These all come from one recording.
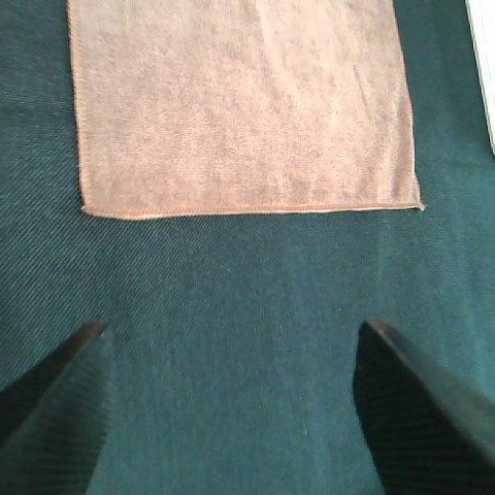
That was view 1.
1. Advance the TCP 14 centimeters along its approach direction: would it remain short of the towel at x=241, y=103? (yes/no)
Yes
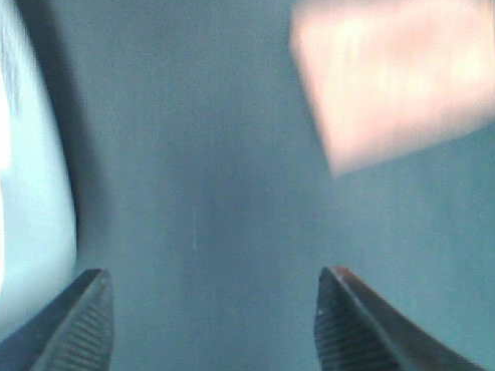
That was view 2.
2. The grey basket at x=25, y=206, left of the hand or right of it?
left
